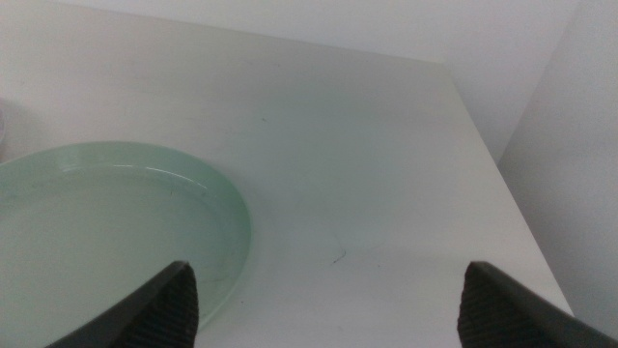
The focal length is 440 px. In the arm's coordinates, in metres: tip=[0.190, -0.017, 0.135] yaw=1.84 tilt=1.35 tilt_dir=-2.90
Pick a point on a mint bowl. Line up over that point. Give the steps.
Mint bowl: at (98, 222)
Where the gripper would land: below the picture
Offset right in the picture ≈ -0.134 m
Offset up in the picture ≈ 0.145 m
Picture right, in the arm's axes = (cos(yaw), sin(yaw)) = (cos(1.84), sin(1.84)) = (-0.266, 0.964)
Picture up, in the arm's axes = (-sin(yaw), cos(yaw)) = (-0.964, -0.266)
Move = offset right * picture right + offset up * picture up = -0.134 * (-0.266, 0.964) + 0.145 * (-0.964, -0.266) = (-0.104, -0.168) m
New position = tip + move = (0.190, -0.017) + (-0.104, -0.168) = (0.086, -0.185) m
Distance to move = sqrt((-0.104)^2 + (-0.168)^2) = 0.198 m
Lined up before the move (within 0.02 m)? 0.198 >= 0.02, so no
